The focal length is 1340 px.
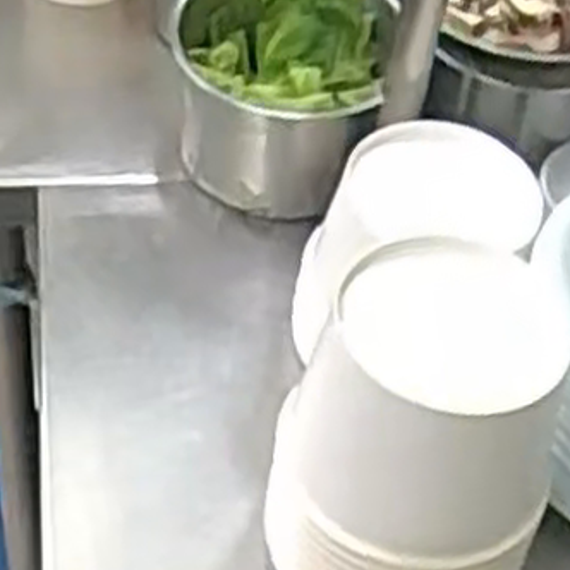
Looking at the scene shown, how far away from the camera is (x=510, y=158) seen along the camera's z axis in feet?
2.513

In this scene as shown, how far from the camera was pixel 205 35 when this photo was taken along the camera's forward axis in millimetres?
886

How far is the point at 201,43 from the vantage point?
0.891 meters

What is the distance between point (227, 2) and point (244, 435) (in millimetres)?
292

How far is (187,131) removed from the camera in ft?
2.785

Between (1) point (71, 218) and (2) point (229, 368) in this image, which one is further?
(1) point (71, 218)

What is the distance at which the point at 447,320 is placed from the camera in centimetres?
59.0

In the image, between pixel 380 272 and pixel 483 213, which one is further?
pixel 483 213

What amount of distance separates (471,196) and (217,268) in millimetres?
163

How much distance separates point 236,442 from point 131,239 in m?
0.168

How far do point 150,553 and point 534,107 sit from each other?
36.3 cm

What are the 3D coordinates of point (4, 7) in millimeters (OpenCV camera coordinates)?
(-203, -200, 964)

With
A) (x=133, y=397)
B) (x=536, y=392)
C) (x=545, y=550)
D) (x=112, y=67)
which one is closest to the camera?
(x=536, y=392)

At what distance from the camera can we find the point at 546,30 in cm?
83.1

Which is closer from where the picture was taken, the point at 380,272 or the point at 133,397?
the point at 380,272

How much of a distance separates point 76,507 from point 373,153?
0.849 ft

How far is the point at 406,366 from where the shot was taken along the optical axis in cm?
58.7

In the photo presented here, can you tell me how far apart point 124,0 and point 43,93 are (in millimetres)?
115

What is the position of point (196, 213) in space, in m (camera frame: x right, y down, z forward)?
(-0.057, -0.046, 0.866)

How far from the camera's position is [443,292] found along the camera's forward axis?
1.959 ft

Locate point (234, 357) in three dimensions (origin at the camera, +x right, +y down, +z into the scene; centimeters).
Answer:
(-2.9, 4.2, 77.3)

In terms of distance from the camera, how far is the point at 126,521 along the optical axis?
740mm

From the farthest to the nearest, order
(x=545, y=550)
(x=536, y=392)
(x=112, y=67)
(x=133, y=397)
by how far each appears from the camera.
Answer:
(x=112, y=67), (x=133, y=397), (x=545, y=550), (x=536, y=392)
